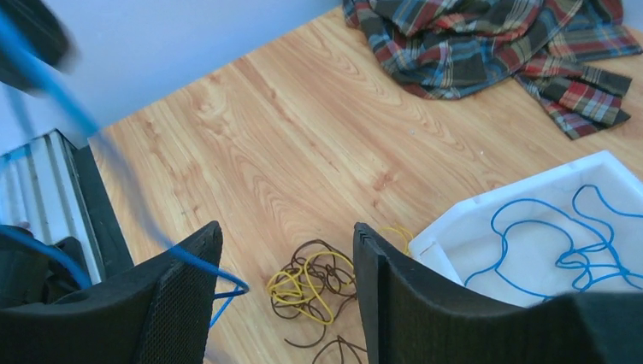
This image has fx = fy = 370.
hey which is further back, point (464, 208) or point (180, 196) point (180, 196)
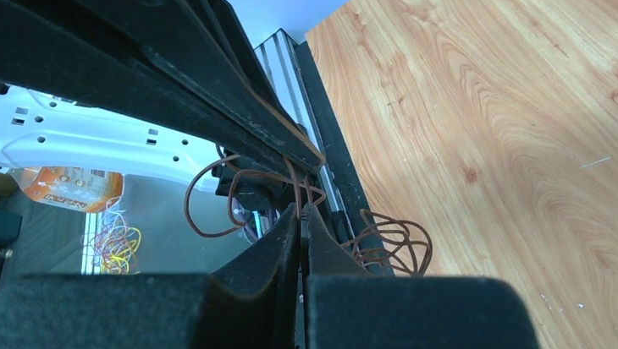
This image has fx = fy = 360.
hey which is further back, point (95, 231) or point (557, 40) point (95, 231)
